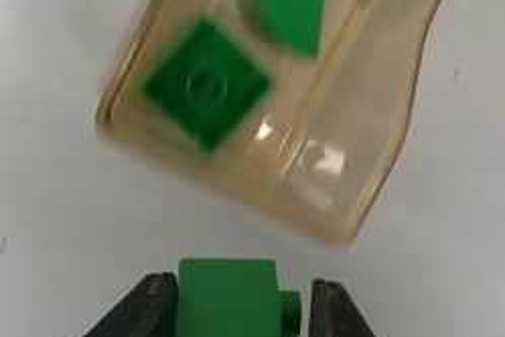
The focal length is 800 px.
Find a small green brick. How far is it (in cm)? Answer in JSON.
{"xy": [207, 84], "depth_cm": 24.7}
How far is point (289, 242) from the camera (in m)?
0.290
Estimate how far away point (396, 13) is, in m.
0.280
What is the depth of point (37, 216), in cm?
26.6
